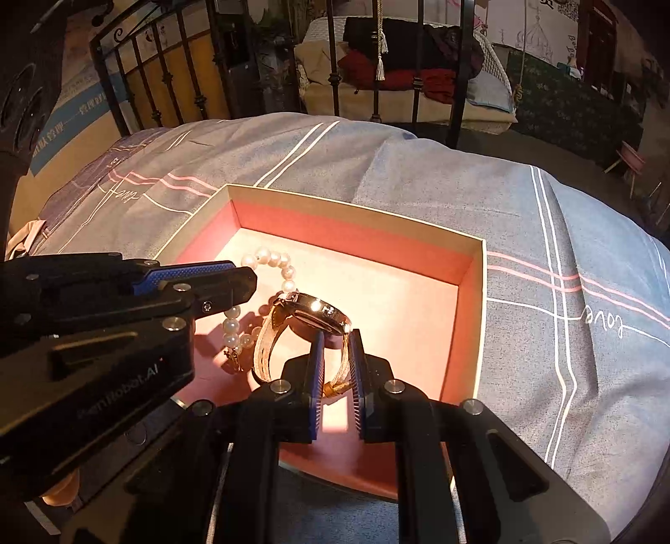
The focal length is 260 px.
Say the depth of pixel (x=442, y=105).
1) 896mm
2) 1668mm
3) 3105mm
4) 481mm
1
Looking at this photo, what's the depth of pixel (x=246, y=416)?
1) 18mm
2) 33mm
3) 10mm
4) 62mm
4
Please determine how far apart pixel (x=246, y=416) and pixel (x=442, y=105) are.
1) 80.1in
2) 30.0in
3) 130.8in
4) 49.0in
4
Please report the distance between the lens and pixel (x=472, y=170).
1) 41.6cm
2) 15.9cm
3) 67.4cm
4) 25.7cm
4
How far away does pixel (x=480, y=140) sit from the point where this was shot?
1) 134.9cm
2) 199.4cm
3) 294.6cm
1
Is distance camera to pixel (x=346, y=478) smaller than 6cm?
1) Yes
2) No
2
